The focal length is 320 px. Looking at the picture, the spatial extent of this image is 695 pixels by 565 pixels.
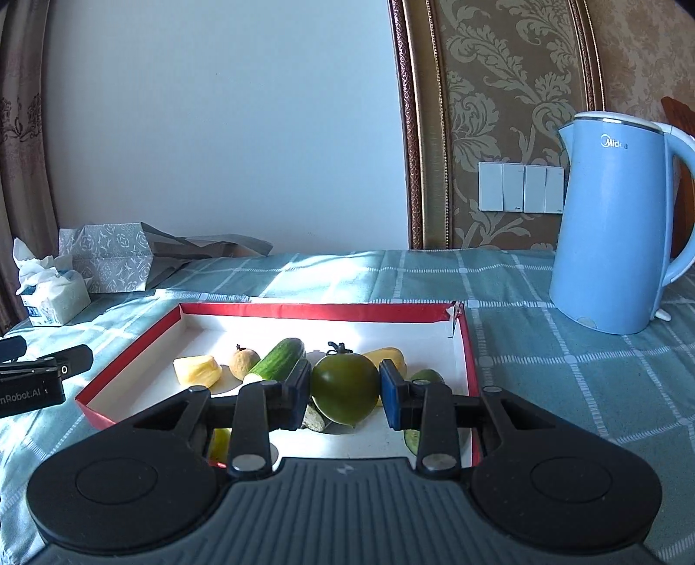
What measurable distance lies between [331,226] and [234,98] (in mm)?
373

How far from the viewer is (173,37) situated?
555 mm

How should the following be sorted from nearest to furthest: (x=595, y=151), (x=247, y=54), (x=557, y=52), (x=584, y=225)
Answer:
(x=595, y=151)
(x=584, y=225)
(x=557, y=52)
(x=247, y=54)

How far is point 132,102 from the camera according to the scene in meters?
0.649

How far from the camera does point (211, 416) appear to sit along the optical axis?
0.267 feet

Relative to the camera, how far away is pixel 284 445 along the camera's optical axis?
205 millimetres

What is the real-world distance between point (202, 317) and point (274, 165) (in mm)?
425

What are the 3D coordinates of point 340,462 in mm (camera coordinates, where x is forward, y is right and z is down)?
(57, -1, 34)

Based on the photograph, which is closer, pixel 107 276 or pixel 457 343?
pixel 457 343

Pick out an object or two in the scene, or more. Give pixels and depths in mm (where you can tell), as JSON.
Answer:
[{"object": "cut cucumber", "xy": [280, 358], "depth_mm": 250}, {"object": "blue kettle", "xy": [616, 226], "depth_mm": 238}, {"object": "green tomato", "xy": [342, 401], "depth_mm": 126}, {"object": "small brown fruit", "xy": [243, 363]}, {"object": "red-rimmed white tray", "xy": [321, 311], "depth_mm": 326}]

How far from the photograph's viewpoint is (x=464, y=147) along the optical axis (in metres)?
0.504

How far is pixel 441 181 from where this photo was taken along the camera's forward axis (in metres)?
0.530

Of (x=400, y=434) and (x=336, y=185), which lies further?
(x=336, y=185)

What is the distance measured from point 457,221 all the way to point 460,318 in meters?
0.334

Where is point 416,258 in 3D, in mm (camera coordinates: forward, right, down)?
(506, 115, -49)

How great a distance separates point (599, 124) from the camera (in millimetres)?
217

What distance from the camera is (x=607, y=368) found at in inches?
8.68

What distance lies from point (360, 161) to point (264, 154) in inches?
8.35
